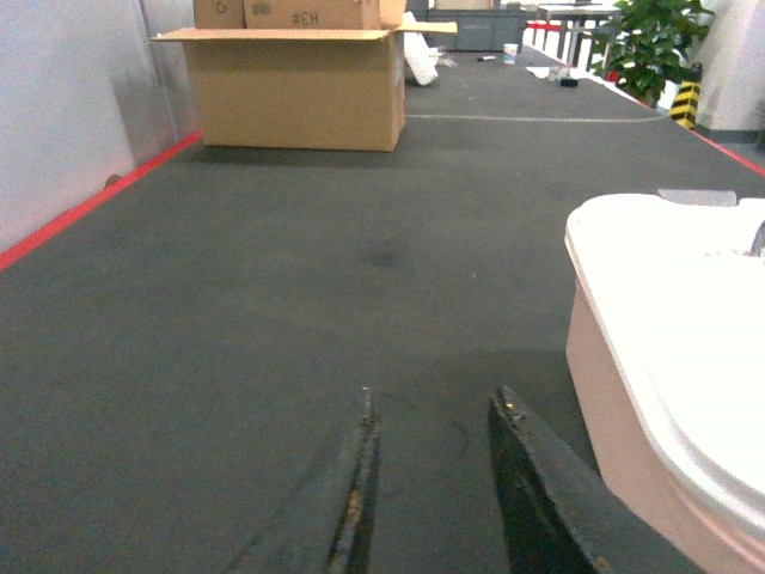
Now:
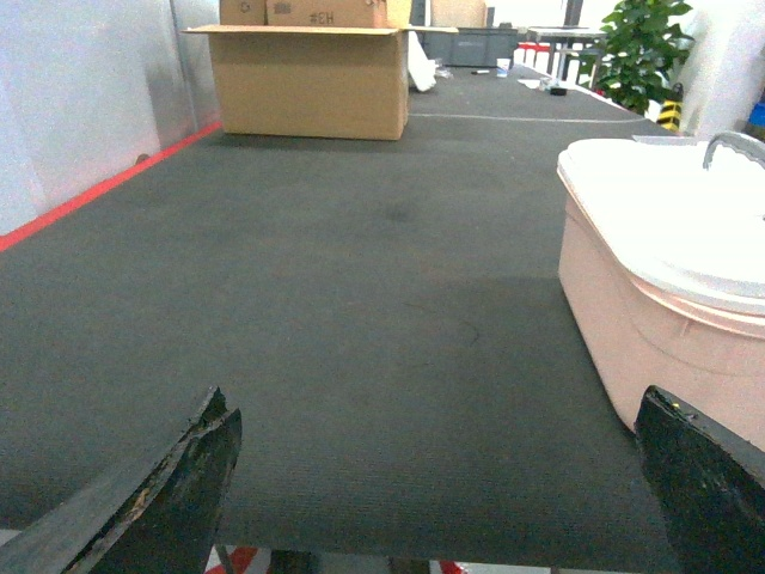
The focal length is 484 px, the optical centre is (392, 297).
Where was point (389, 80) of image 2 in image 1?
[380, 87]
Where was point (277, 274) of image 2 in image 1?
[238, 347]
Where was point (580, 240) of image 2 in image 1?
[592, 337]
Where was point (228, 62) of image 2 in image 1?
[205, 71]
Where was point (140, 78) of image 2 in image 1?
[106, 93]
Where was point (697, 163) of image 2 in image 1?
[742, 241]
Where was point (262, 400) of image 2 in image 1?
[196, 553]
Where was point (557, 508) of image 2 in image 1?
out of view
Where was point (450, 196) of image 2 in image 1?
[444, 228]
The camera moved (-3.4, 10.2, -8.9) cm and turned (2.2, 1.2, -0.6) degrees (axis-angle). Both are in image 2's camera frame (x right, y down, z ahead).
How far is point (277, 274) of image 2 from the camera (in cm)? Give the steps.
In image 1: (238, 347)
Lens distortion: small
With the camera's turn undone = (238, 347) rotated by (-2.2, -1.2, 0.6) degrees = (225, 365)
Parallax in y = 365 - 274 = 91 px
Pixels from centre = 365 - 297 = 68 px
Depth = (focal length * move down - pixels from centre * move ahead) / parallax = (484 * 10.2 - 68 * (-8.9)) / 91 = (4936.8 - (-605.2)) / 91 = 5542 / 91 = 60.9 cm
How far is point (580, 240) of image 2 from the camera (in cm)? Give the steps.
In image 1: (592, 337)
Lens distortion: small
With the camera's turn undone = (592, 337) rotated by (-2.2, -1.2, 0.6) degrees = (580, 357)
Parallax in y = 357 - 240 = 117 px
Pixels from centre = 357 - 297 = 60 px
Depth = (focal length * move down - pixels from centre * move ahead) / parallax = (484 * 10.2 - 60 * (-8.9)) / 117 = (4936.8 - (-534)) / 117 = 5470.8 / 117 = 46.8 cm
